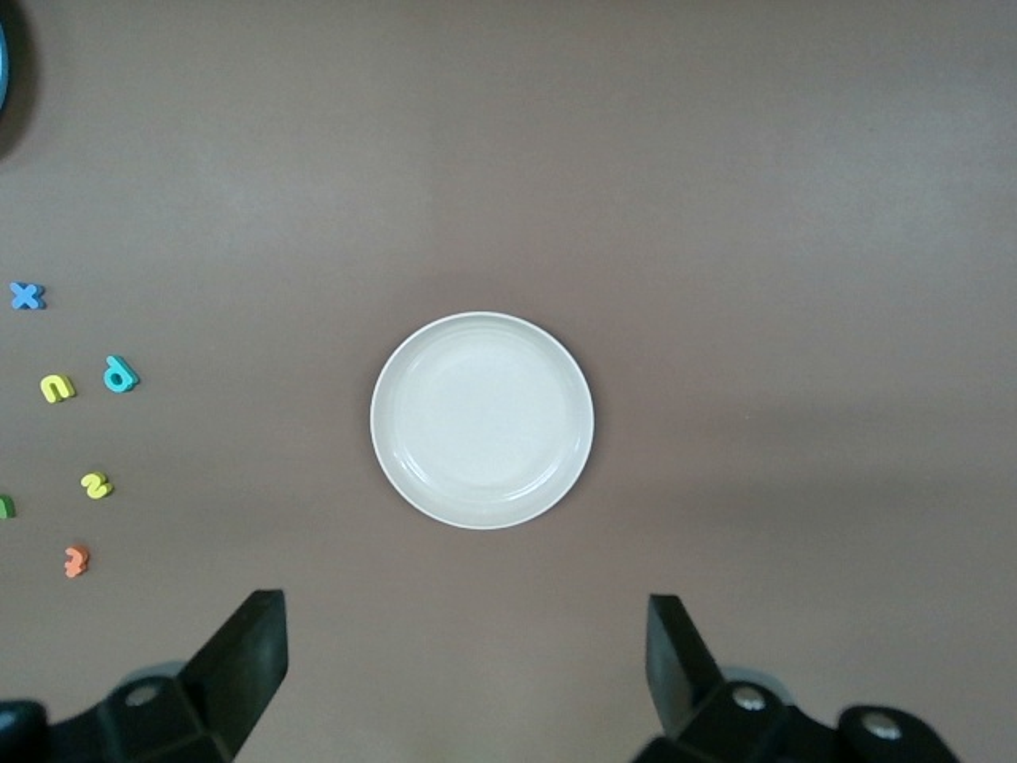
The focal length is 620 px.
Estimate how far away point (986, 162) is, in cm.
51.5
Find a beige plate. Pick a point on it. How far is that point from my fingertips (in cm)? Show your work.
Where the fingertips would meet: pixel (472, 607), depth ~ 16.4 cm
Beige plate: pixel (480, 420), depth ~ 56.7 cm
Ahead = object depth - fingertip depth = 56.7 - 16.4 = 40.3 cm
Right of the fingertips ~ -1.8 cm
Down from the fingertips ~ -2.6 cm
Distance = sqrt(ahead**2 + right**2 + down**2) = sqrt(40.3**2 + (-1.8)**2 + (-2.6)**2) = 40.4 cm
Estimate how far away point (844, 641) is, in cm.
59.2
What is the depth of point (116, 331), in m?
0.569
